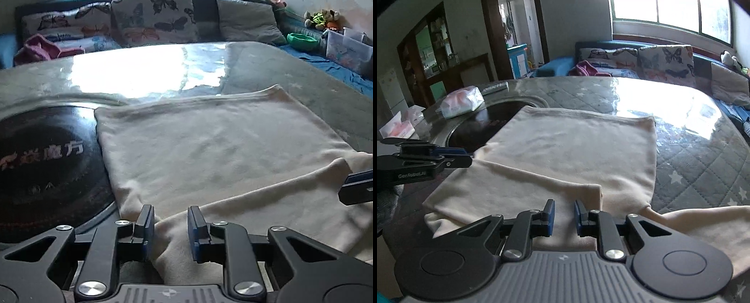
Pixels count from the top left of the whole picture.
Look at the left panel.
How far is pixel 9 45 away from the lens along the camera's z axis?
1.150 metres

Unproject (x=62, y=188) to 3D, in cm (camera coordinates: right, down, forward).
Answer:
(-11.3, 3.4, 22.7)

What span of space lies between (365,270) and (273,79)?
0.470 meters

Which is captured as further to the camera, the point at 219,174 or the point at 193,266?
the point at 219,174

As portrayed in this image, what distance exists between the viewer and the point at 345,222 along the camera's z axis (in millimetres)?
203

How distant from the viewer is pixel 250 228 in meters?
0.197

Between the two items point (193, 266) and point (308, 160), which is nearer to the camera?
point (193, 266)

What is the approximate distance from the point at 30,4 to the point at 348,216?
6.542 ft

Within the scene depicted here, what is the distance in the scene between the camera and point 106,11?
1581 mm

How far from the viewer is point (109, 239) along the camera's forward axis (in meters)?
0.094

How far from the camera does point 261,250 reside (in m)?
0.097

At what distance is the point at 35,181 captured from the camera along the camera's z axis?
229 mm

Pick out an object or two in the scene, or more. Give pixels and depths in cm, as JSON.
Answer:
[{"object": "black round hob", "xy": [25, 167], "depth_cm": 24.2}]

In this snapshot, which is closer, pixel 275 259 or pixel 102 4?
pixel 275 259

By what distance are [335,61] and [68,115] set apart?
7.008 feet

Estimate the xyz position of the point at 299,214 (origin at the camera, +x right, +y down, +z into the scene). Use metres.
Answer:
(0.096, 0.054, 0.211)

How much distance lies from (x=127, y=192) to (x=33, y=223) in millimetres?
85

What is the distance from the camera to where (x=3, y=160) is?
0.805ft
